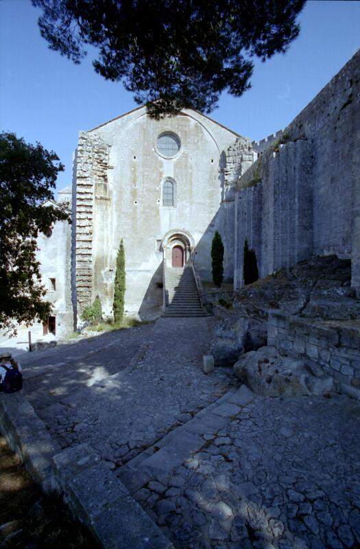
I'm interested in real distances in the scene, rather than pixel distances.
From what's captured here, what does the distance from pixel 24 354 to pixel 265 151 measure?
59.9ft

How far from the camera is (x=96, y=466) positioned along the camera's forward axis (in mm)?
2822

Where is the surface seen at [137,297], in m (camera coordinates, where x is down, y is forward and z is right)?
(1.65, 19.73, -3.06)

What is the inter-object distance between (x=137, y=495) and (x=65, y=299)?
794 inches

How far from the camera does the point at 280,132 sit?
1239 inches

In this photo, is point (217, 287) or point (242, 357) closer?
point (242, 357)

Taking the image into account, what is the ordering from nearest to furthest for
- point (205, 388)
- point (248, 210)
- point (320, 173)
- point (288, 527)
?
point (288, 527) < point (205, 388) < point (320, 173) < point (248, 210)

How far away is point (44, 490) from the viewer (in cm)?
295

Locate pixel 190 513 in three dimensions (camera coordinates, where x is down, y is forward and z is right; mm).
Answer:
(2261, 2592, 104)

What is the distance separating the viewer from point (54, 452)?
11.2 ft

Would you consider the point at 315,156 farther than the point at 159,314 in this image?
No

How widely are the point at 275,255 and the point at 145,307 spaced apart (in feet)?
33.0

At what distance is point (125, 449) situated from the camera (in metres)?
3.73

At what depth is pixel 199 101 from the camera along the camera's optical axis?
9391mm

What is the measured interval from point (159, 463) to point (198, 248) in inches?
700

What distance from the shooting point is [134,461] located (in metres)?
3.39

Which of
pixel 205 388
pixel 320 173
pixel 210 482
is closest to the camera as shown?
pixel 210 482

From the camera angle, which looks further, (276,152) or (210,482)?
(276,152)

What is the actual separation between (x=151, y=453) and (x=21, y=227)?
19.9ft

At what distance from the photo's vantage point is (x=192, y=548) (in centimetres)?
228

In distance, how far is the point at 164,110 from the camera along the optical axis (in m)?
9.80

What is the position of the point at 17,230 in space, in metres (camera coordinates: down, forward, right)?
(-1.12, 6.96, -4.13)

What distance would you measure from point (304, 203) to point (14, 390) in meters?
13.0
